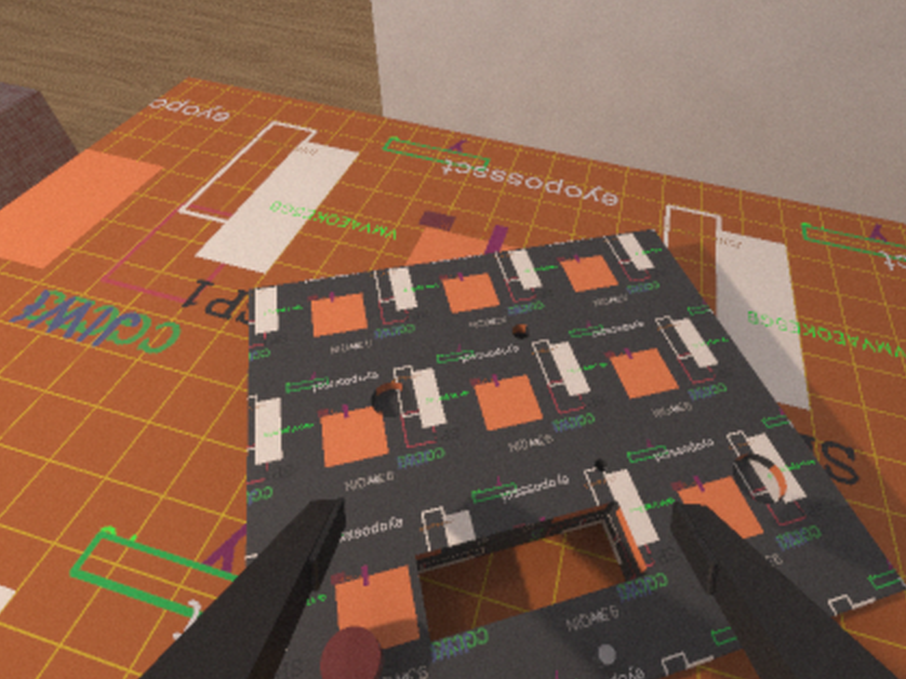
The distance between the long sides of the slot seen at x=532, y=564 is 2.2 cm.
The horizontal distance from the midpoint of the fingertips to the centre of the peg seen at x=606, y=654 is 3.7 cm.
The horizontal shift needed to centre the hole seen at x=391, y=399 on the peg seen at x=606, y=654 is 9.7 cm.
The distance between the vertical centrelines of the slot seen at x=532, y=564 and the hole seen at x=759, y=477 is 8.0 cm.
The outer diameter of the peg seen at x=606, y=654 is 0.4 cm.
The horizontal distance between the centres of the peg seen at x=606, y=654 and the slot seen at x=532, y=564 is 2.7 cm.
